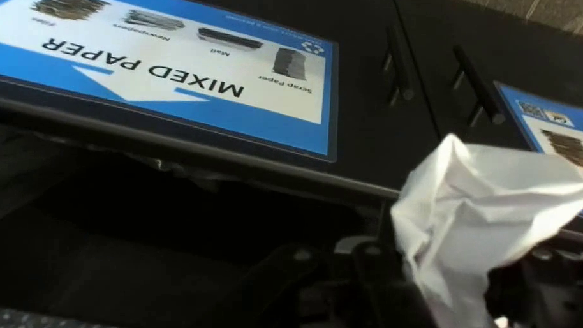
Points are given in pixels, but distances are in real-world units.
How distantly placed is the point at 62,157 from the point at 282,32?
254mm

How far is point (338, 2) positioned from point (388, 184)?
390 millimetres

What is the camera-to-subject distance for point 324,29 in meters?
0.530

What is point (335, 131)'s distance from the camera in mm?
355

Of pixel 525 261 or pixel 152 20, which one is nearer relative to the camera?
pixel 525 261

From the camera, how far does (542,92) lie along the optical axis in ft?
1.769

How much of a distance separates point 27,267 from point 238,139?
335 millimetres

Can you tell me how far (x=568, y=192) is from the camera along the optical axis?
122mm

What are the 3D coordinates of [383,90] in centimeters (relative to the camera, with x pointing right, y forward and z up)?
(8.6, 43.1, 6.8)

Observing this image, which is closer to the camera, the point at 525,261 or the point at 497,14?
the point at 525,261

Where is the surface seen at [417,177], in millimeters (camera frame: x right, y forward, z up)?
(37, 137, -4)

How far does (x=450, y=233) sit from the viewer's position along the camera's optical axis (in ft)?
0.414

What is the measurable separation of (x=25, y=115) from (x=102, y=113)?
4.5 centimetres

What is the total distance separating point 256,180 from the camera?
31.8cm

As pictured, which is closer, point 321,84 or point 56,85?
point 56,85

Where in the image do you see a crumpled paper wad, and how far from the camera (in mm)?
[490,208], 124 mm

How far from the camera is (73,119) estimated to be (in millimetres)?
303

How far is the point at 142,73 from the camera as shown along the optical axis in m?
0.356
